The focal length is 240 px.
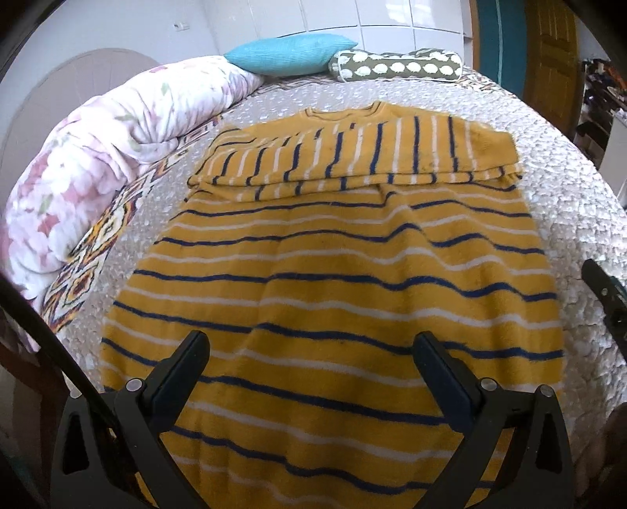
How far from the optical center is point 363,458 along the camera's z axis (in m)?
0.09

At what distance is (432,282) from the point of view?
0.14 meters

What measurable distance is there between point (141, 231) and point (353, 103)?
1.465 ft

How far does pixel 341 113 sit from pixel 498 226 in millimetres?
310

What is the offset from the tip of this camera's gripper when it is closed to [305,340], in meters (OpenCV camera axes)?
(-0.004, 0.011, 0.005)

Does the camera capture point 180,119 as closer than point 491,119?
No

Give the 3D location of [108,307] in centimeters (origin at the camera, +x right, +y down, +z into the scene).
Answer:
(-22.4, 4.9, 19.1)

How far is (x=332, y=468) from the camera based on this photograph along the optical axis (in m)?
0.09

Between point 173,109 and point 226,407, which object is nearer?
point 226,407

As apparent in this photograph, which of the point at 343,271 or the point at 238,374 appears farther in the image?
the point at 343,271

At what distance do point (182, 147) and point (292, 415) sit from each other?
2.024ft

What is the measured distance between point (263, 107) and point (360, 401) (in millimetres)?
623

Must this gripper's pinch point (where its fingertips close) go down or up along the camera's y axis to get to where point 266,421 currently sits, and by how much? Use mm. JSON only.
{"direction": "down", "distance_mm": 50}

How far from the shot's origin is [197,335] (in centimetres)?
9.8

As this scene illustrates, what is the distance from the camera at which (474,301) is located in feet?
0.41

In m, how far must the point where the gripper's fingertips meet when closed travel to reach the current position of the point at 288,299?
0.03

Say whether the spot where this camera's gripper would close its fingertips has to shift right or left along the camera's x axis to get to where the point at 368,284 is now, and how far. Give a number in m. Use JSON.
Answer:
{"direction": "right", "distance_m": 0.036}

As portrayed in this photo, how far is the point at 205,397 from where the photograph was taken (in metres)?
0.12

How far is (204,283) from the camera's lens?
0.605 ft

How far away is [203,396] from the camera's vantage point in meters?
0.12

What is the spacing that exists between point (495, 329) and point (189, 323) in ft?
0.68

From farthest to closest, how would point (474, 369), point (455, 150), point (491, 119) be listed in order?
point (491, 119)
point (455, 150)
point (474, 369)

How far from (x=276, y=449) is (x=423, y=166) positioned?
0.25 meters

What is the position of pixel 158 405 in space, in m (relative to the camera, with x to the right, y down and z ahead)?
(-0.050, 0.047, 0.057)

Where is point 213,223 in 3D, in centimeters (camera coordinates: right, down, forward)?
(-10.1, -4.0, 23.2)

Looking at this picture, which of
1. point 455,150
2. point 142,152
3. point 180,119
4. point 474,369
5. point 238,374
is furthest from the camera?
point 180,119

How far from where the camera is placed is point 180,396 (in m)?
0.07
